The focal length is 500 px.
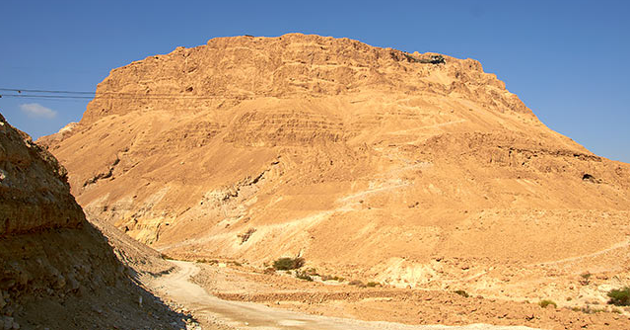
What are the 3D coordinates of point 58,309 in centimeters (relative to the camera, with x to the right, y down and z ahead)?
(-490, 276, 951)

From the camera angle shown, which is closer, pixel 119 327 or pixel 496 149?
pixel 119 327

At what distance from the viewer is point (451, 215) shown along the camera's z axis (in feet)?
127

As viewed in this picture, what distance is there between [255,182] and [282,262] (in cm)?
2384

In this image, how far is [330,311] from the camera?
70.9 feet

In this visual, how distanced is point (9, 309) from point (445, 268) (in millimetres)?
25244

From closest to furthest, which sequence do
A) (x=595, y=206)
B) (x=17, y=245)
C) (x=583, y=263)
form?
(x=17, y=245) < (x=583, y=263) < (x=595, y=206)

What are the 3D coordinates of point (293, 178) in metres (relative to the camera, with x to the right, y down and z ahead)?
(-2.66, 1.63, 60.82)

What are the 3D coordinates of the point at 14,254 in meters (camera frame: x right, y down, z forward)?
(-5.47, 1.62, 9.04)

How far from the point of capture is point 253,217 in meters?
54.3

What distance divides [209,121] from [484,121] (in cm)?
4339

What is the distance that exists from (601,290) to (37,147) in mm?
22950

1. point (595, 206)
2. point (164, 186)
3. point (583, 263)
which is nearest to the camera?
point (583, 263)

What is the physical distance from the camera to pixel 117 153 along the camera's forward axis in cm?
7934

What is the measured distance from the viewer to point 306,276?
33.9 meters

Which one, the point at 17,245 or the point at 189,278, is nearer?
the point at 17,245

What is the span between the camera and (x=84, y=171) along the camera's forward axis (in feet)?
253

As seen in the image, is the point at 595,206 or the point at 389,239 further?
the point at 595,206

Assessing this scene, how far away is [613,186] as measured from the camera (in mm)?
64408

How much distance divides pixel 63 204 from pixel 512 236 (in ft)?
91.3

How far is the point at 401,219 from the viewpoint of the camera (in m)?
40.8

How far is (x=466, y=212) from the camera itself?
3941 centimetres

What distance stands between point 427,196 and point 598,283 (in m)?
27.7
